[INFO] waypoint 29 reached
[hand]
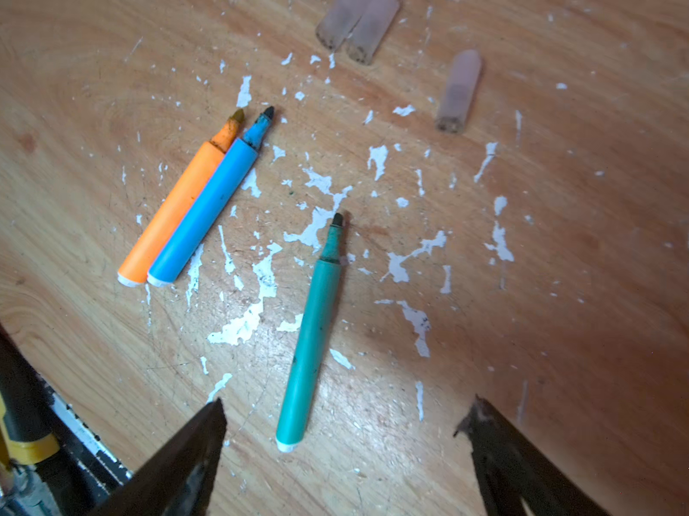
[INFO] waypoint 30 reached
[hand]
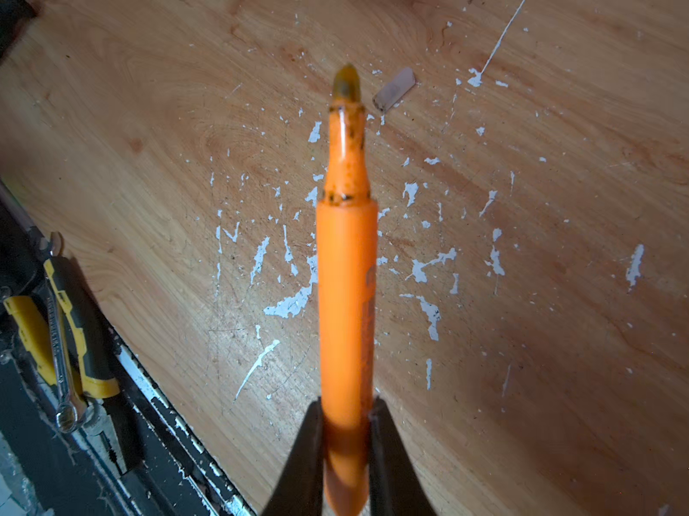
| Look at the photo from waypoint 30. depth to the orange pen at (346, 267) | 6.3 centimetres |
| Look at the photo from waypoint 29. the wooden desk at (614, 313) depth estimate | 14.3 centimetres |
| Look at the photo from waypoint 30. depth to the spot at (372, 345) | 7.2 centimetres |
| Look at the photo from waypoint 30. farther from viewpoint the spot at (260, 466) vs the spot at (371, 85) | the spot at (371, 85) |
